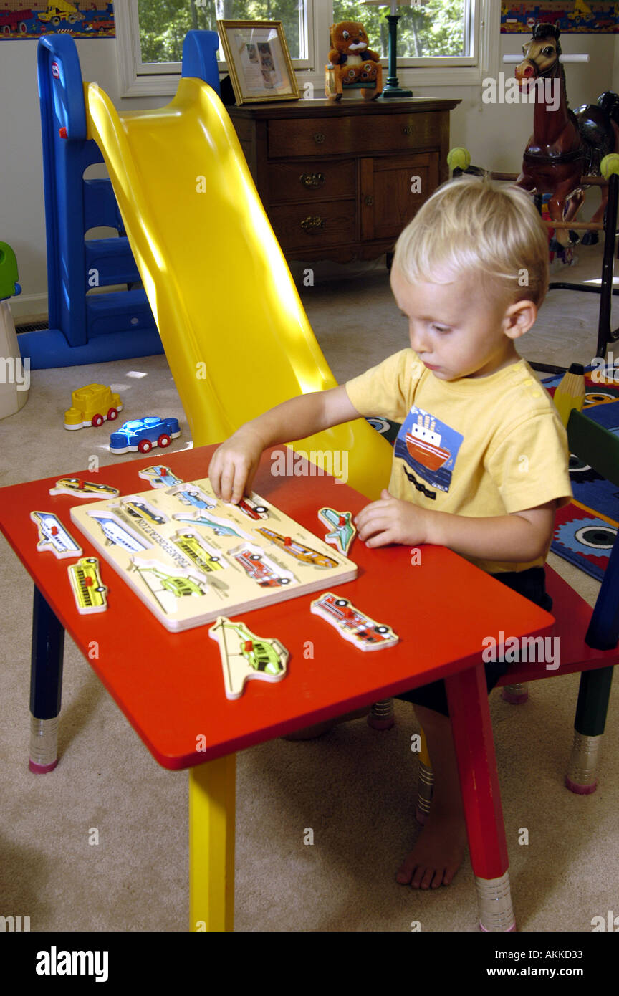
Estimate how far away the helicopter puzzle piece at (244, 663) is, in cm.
73.3
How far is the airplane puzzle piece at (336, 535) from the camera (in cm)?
96.8
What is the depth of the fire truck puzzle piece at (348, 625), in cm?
78.1
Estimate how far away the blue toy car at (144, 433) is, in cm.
238.3
